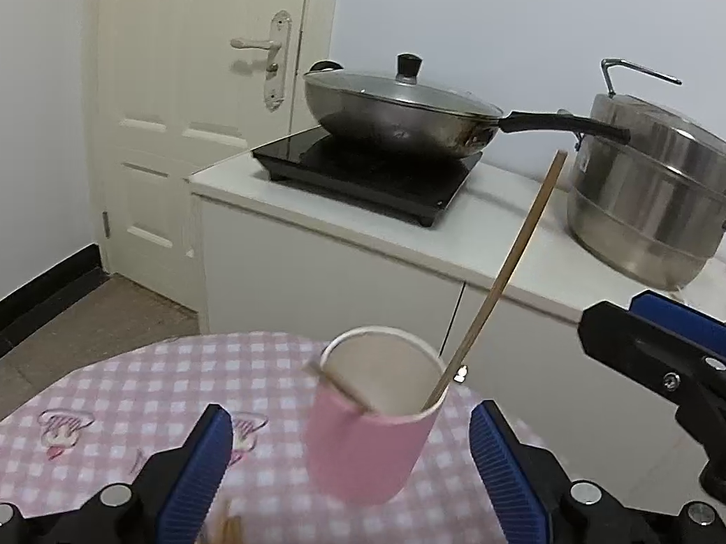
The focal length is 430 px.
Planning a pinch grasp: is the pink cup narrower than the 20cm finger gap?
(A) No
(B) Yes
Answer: B
